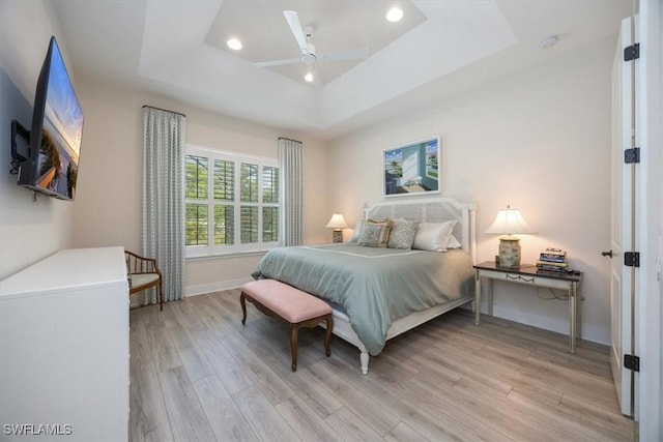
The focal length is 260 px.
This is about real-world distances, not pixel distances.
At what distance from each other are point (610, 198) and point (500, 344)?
1624 mm

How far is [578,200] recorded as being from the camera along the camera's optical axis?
8.11 ft

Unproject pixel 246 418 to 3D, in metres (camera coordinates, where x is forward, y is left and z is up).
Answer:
(1.47, 0.48, -1.12)

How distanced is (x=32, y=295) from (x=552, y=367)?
308 centimetres

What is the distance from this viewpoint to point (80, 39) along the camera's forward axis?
2355mm

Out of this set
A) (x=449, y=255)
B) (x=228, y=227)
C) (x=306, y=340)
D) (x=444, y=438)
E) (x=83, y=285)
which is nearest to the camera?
(x=83, y=285)

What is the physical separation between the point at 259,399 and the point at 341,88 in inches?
156

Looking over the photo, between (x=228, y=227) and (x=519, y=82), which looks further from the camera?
(x=228, y=227)

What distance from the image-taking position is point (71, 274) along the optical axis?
125 centimetres

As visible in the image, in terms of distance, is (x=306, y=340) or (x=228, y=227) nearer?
(x=306, y=340)

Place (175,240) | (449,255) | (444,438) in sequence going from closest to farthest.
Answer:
(444,438) < (449,255) < (175,240)

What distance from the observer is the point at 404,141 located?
12.8 feet

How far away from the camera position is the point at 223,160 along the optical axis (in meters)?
4.10

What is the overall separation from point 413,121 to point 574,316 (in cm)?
290

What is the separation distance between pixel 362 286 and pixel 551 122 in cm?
258

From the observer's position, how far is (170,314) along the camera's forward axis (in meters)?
3.03

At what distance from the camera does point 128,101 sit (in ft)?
10.8

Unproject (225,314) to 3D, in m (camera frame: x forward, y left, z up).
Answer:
(3.04, 1.25, -1.10)

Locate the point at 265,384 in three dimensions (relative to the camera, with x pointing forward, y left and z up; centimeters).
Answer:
(177, 45, -112)

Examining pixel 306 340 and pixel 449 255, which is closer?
pixel 306 340

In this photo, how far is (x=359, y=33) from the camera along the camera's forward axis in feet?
9.61

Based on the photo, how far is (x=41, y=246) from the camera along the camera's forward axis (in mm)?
1729

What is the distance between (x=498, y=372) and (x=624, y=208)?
133cm
